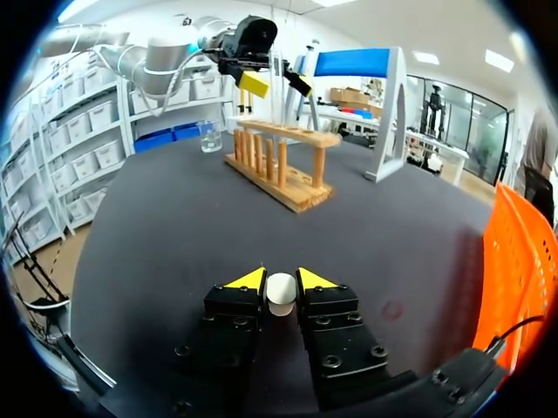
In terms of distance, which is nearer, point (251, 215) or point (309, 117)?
point (251, 215)

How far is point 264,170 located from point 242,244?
15.4 cm

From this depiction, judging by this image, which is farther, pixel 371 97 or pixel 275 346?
pixel 371 97

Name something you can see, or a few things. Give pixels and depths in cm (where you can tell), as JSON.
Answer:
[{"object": "small white stopper", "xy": [281, 289], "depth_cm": 9.9}, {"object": "glass beaker", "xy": [208, 137]}]

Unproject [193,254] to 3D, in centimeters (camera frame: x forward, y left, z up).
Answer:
(16.1, 8.7, -5.0)

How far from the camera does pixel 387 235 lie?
182 millimetres

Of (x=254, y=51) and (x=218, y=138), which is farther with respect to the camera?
(x=218, y=138)

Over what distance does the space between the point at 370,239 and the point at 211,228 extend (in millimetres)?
176

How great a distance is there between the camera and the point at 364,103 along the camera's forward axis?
320.1 centimetres

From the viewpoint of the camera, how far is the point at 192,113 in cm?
191.5

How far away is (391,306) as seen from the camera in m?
0.11

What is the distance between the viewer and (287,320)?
10.9 cm

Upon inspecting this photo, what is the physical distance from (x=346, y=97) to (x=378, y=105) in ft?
6.45

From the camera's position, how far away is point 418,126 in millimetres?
3991

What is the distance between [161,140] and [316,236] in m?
1.79

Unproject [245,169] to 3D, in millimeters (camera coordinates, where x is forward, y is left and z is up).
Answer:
(307, 64, 59)

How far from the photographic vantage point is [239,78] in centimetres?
19.5

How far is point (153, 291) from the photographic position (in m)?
0.12
